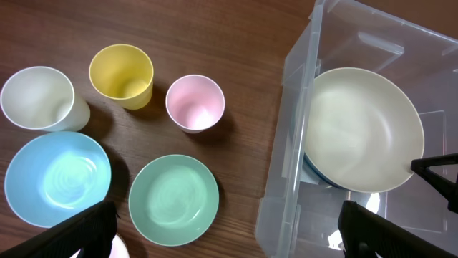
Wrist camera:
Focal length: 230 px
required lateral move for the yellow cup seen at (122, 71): left
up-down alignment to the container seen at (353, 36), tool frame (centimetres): 4.2 up
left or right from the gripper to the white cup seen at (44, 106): left
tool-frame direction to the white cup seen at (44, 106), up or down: down
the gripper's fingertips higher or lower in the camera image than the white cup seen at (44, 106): lower
